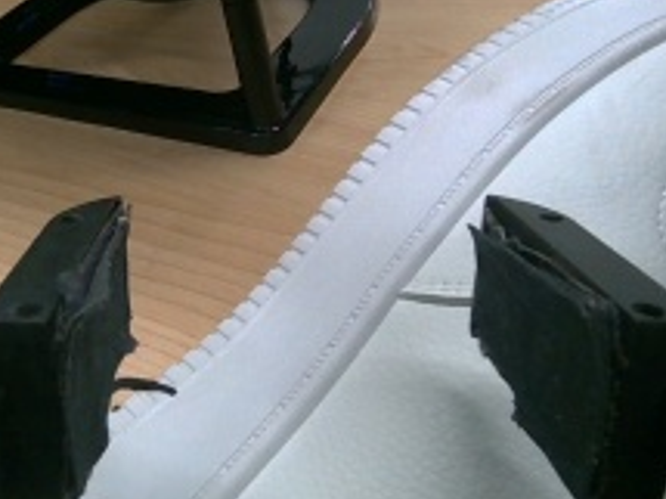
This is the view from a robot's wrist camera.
**Question:** Estimate the distance from the camera to the black stand at (209, 69). In centimetres, please. Write numbers in words.
**Answer:** Thirty-eight centimetres

**Question:** How far away from the viewer does the surface at (460, 410) sit in centimetres? Write numbers in words.
**Answer:** Ten centimetres

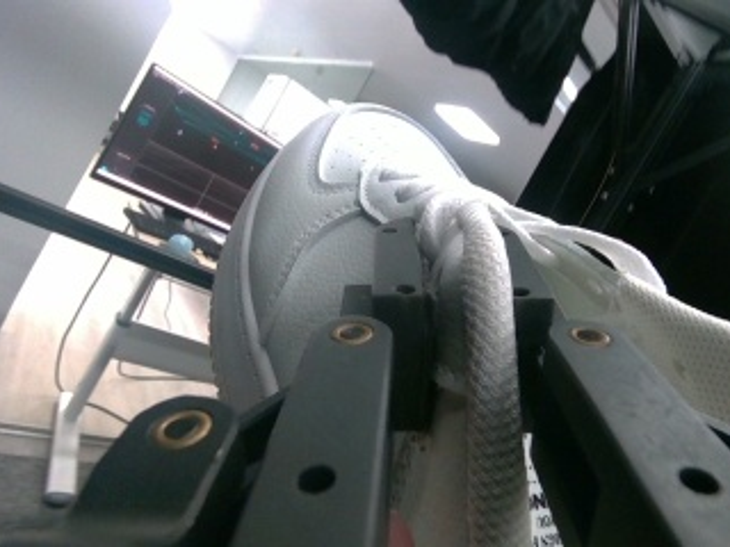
**Question:** Estimate the distance from the camera to the surface at (71, 377). In centimetres, please. Write numbers in words.
**Answer:** One hundred eighty-three centimetres

**Question:** How far away from the viewer does the surface at (544, 74) sit in centimetres? Write numbers in words.
**Answer:** One hundred seventy centimetres

